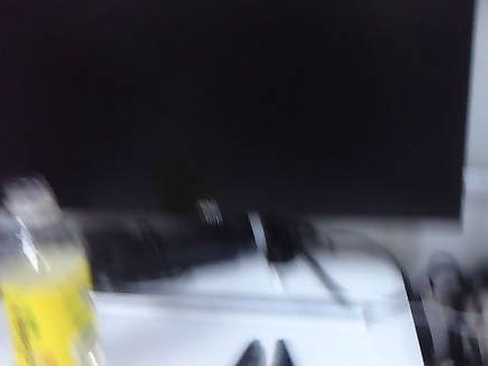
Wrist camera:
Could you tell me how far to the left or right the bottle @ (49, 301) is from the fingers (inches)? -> Left: 7.9 in.
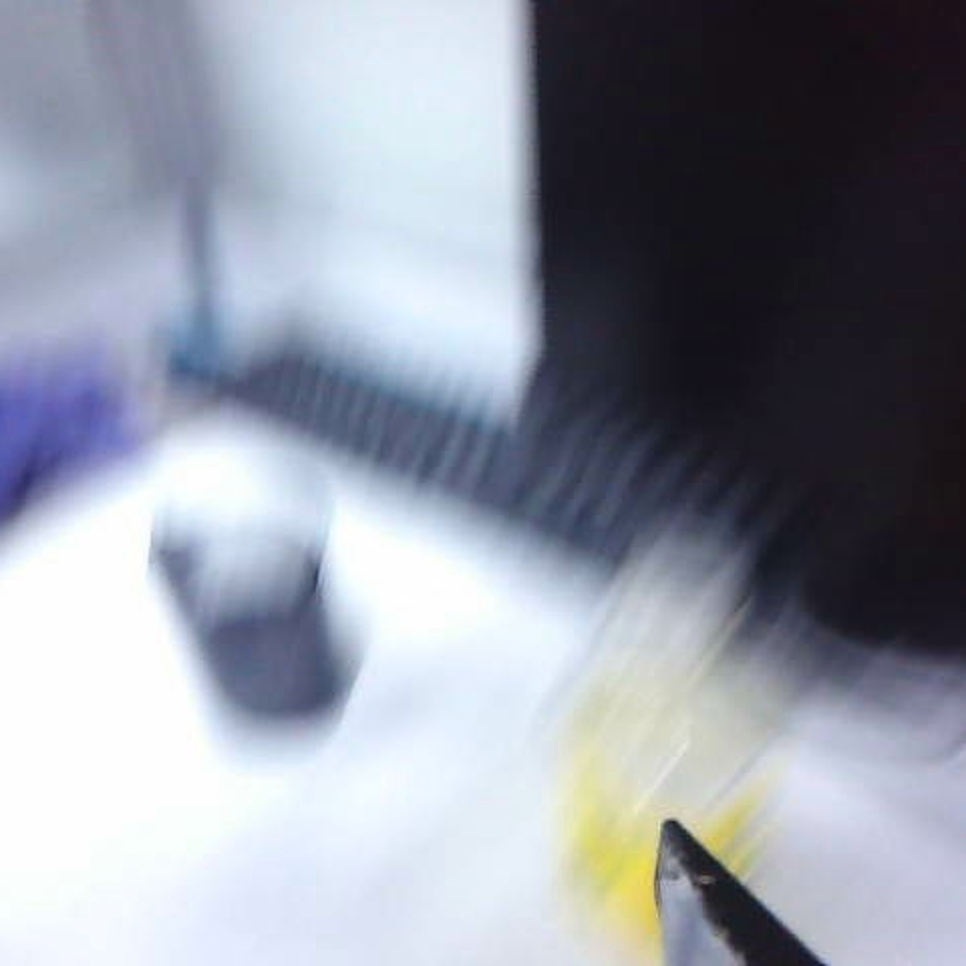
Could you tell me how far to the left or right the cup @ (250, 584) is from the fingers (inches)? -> Left: 2.2 in.
